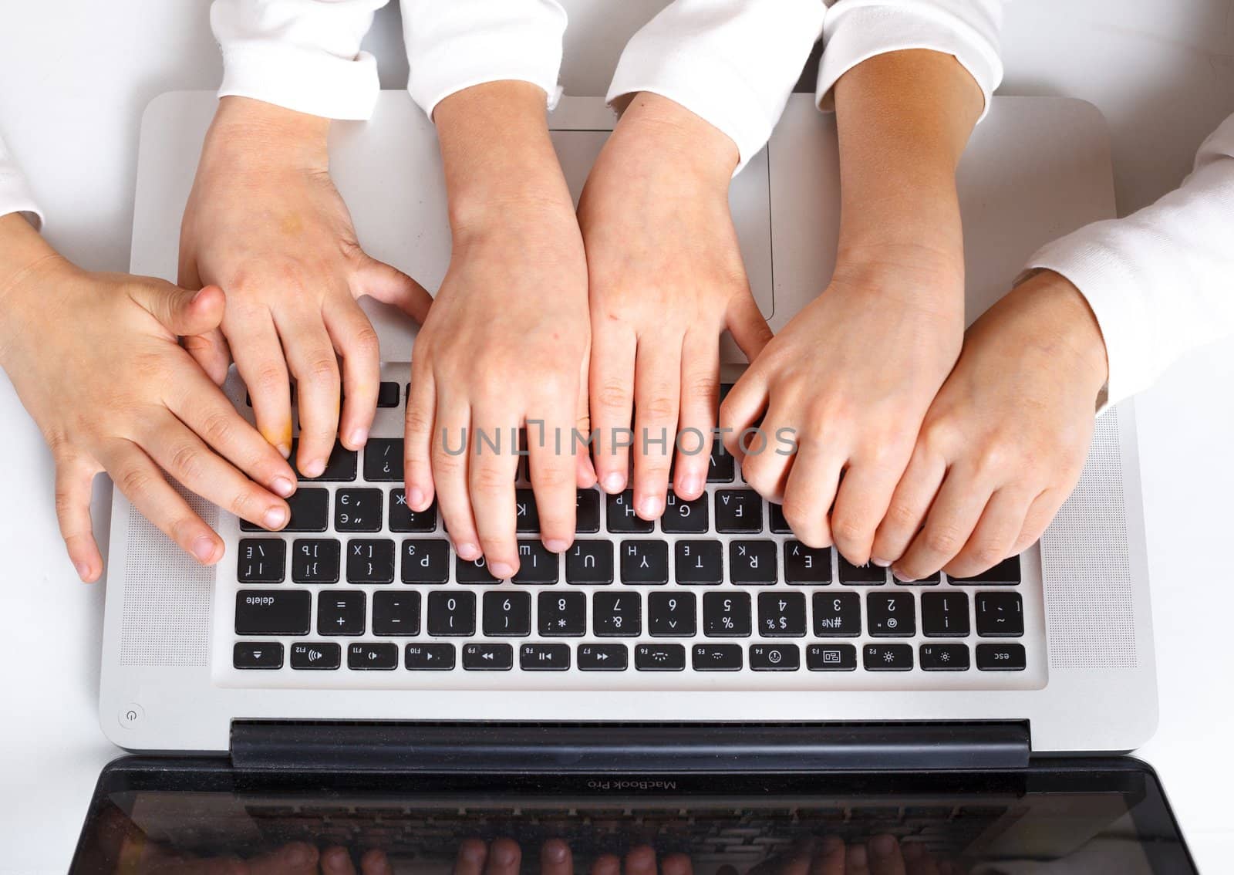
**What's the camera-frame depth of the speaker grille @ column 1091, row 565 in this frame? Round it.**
~41 cm.

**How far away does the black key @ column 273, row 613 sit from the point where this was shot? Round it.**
~40 cm.

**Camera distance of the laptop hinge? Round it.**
~40 cm.

